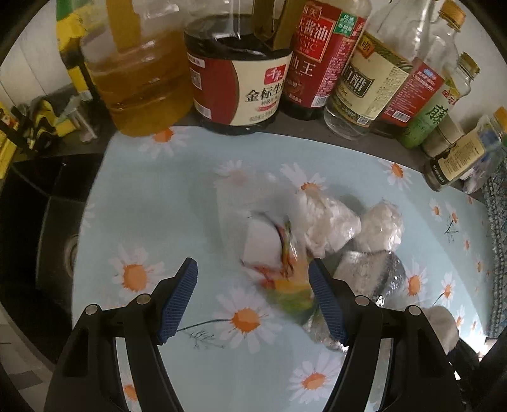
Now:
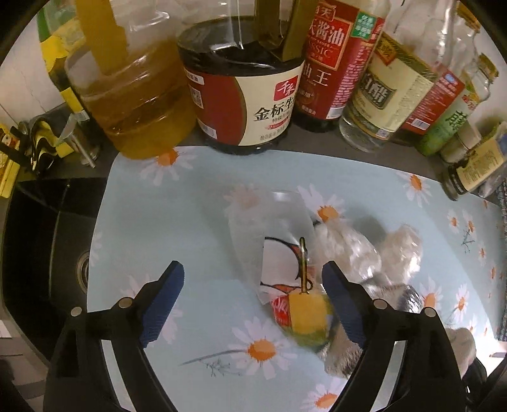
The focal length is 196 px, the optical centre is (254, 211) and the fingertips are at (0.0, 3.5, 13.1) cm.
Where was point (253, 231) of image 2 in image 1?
[239, 205]
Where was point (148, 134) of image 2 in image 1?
[148, 113]
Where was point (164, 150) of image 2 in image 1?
[161, 128]
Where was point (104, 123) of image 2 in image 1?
[109, 100]
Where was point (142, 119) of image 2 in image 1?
[145, 97]
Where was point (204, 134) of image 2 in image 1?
[199, 115]
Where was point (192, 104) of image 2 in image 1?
[191, 86]
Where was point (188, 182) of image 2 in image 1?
[181, 158]
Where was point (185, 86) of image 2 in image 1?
[186, 70]
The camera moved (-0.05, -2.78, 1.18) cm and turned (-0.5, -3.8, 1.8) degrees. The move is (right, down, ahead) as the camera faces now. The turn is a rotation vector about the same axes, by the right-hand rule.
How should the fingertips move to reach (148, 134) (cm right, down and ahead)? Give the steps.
In image 1: (148, 113)
Lens distortion: too large to triangulate
Depth ≈ 16.5 cm
Right of the camera ≈ -10.6 cm
Down from the camera ≈ -7.7 cm
Offset = (right, down, depth) − fingertips = (-10.6, -7.7, 16.5) − (0.0, 3.5, 13.1) = (-10.6, -11.2, 3.4) cm
Would the fingertips close on that exact spot? no
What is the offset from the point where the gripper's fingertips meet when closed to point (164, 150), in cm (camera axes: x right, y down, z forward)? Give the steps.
In image 1: (161, 128)
Lens distortion: too large to triangulate
Depth ≈ 18.9 cm
Right of the camera ≈ -9.8 cm
Down from the camera ≈ -6.7 cm
Offset = (right, down, depth) − fingertips = (-9.8, -6.7, 18.9) − (0.0, 3.5, 13.1) = (-9.8, -10.2, 5.8) cm
Would the fingertips close on that exact spot? no
